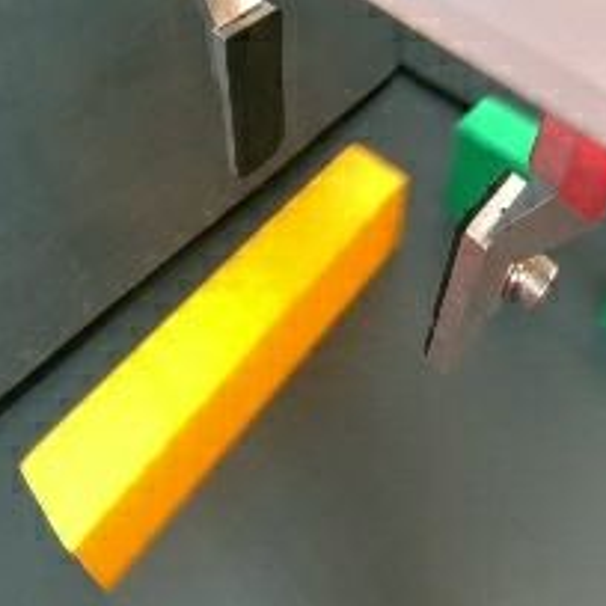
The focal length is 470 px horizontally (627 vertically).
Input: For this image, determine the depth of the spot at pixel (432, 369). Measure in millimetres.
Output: 231 millimeters
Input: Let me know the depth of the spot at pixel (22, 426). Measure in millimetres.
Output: 224 millimeters
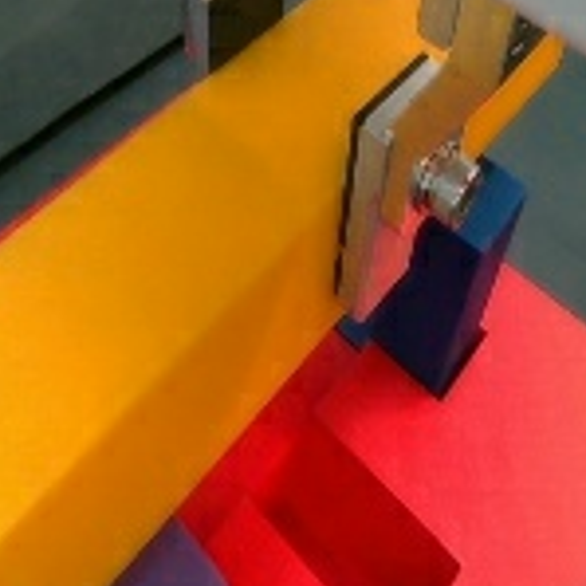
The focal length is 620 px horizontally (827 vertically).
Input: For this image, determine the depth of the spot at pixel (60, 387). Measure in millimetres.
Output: 94 millimeters
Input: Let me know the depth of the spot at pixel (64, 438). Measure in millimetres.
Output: 89 millimeters
